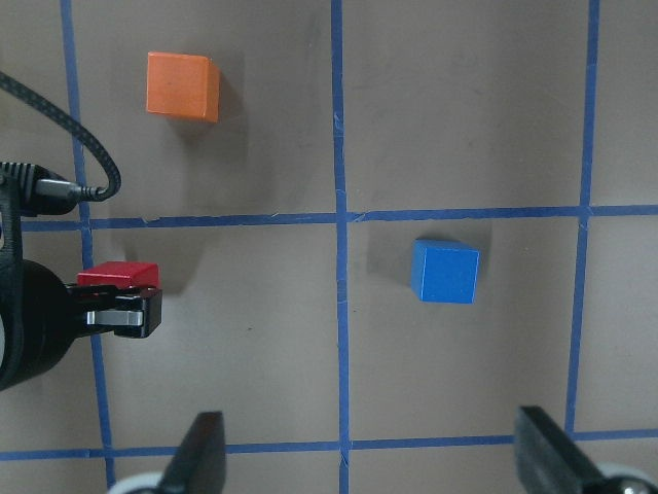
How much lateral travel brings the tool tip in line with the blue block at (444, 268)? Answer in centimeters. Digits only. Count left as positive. -8.8
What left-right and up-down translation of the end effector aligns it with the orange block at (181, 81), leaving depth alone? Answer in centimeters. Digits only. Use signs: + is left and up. [13.6, 17.2]
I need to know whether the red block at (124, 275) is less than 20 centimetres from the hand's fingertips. No
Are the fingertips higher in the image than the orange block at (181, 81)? No
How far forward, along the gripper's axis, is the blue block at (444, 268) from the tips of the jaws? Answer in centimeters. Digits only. 26.6
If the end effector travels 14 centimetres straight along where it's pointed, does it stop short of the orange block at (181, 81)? Yes
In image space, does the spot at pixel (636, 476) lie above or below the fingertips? Below
